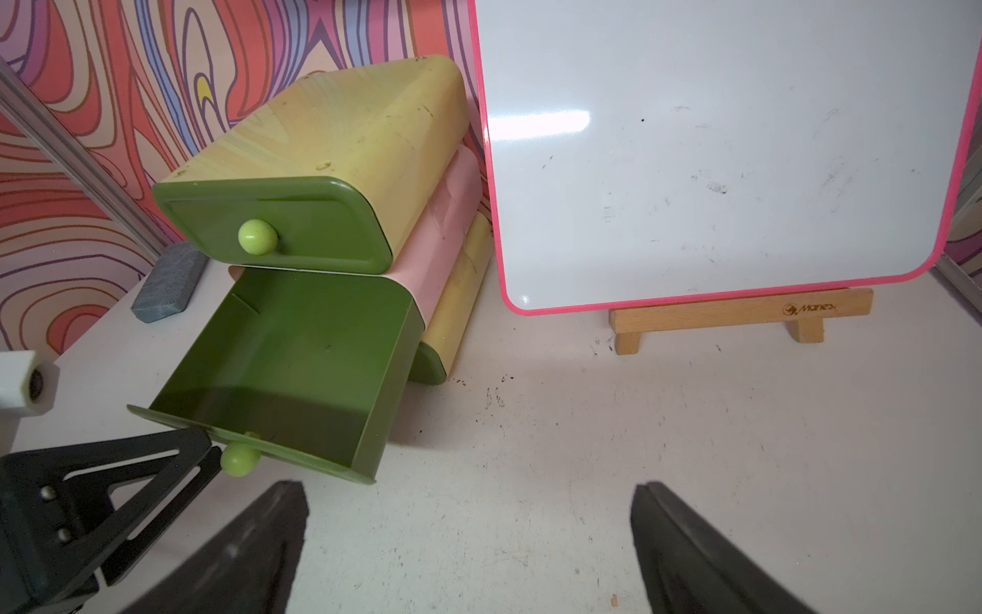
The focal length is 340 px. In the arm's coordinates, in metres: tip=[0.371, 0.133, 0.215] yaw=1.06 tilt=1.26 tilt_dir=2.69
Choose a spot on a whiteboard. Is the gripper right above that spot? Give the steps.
Whiteboard: pixel (721, 148)
Spot straight below the gripper: (526, 609)
Error right in the image ≈ 0.194 m
Error up in the image ≈ 0.250 m
Image right, in the arm's axes = (cos(yaw), sin(yaw)) = (cos(1.06), sin(1.06)) = (0.489, 0.872)
Image up, in the arm's axes = (-sin(yaw), cos(yaw)) = (-0.872, 0.489)
Move = error right × image right + error up × image up = 0.194 × (0.489, 0.872) + 0.250 × (-0.872, 0.489) = (-0.123, 0.291) m
New position = tip + move = (0.371, 0.133) + (-0.123, 0.291) = (0.248, 0.424) m
Length of the move = √((-0.123)² + 0.291²) = 0.316 m
Lined up (within 0.02 m)? 0.316 ≥ 0.02, so no
